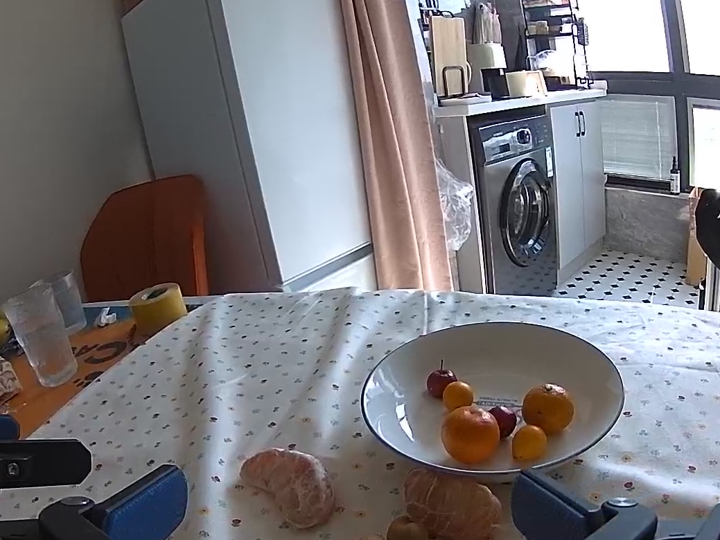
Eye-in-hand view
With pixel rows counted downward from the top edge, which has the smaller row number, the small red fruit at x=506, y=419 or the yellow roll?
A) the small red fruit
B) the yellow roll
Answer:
B
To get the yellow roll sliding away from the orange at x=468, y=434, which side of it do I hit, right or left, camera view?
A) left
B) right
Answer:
B
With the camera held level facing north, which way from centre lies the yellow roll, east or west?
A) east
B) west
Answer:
B
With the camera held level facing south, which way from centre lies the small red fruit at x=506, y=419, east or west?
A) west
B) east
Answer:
A
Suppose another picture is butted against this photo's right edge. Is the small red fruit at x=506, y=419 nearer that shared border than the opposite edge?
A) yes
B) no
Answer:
A
